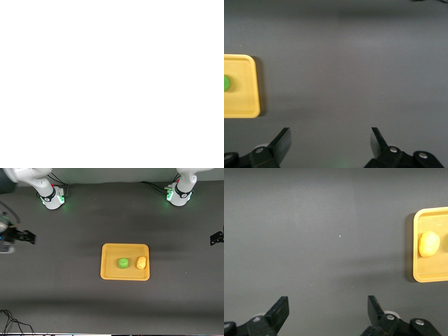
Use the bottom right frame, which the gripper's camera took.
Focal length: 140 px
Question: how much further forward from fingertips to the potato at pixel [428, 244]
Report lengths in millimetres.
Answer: 295 mm.

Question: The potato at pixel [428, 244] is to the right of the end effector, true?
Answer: Yes.

